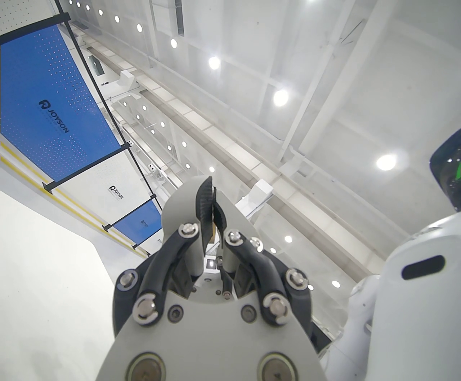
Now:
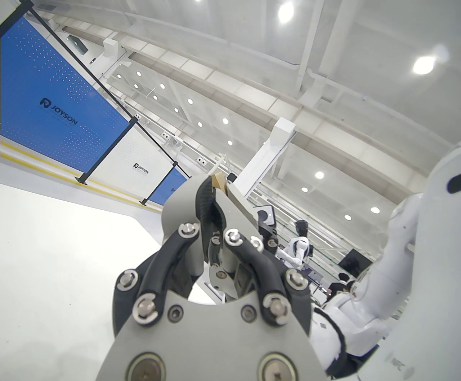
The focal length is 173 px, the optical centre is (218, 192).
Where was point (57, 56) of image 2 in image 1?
[74, 69]
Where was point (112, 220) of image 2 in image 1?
[68, 240]
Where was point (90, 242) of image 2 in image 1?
[36, 258]
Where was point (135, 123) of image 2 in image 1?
[126, 148]
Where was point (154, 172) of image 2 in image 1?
[128, 199]
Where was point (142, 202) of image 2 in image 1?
[105, 228]
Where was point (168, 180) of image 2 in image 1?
[140, 211]
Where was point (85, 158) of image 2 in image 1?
[62, 167]
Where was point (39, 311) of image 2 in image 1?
out of view
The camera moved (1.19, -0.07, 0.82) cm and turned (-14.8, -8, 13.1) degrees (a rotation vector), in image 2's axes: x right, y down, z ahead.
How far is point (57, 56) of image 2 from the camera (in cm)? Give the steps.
Same point in image 1: (74, 69)
Lens distortion: too large to triangulate
Depth ~ 135.7 cm
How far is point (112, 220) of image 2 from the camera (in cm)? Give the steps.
Same point in image 1: (68, 240)
Lens distortion: too large to triangulate
Depth ~ 59.5 cm
